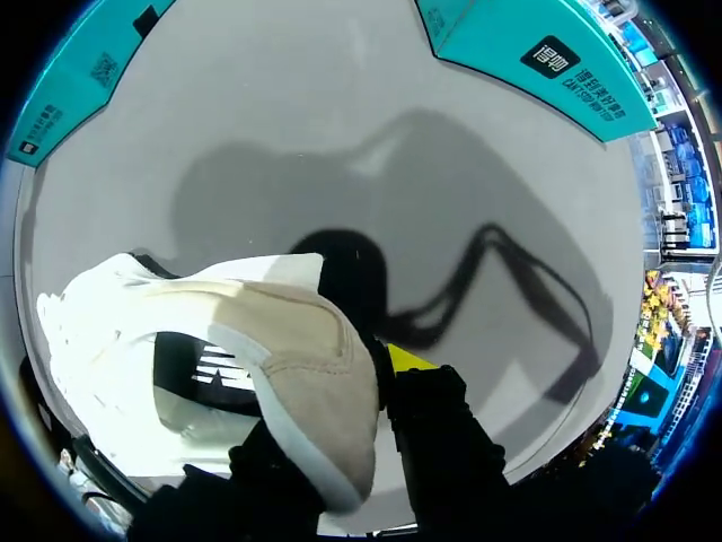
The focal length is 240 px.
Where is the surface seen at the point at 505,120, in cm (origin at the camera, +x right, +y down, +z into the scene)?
(14.2, -14.2, 18.3)

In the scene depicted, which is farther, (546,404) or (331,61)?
(546,404)

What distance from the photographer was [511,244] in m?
0.18

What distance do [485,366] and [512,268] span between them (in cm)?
9.2

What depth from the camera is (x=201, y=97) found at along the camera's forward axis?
137 mm

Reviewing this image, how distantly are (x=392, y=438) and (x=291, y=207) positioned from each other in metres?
0.21

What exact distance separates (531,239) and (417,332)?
0.14 metres

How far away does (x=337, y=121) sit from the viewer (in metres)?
0.16

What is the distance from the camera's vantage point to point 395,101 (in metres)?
0.17

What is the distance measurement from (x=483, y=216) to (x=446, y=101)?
10.9 centimetres

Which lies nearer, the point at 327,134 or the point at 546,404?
the point at 327,134

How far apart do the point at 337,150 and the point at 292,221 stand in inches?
2.37

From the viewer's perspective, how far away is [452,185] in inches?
6.83

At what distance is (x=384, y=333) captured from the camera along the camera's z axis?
0.549ft

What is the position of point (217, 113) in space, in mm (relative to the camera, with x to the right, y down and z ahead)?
(-123, -121, 141)

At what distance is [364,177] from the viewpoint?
0.533 ft

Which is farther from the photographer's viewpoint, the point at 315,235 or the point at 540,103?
the point at 540,103

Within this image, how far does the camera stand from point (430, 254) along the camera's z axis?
0.17 meters

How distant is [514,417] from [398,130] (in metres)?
0.32

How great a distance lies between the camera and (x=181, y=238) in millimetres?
141

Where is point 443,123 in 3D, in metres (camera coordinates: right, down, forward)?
(0.066, -0.115, 0.172)
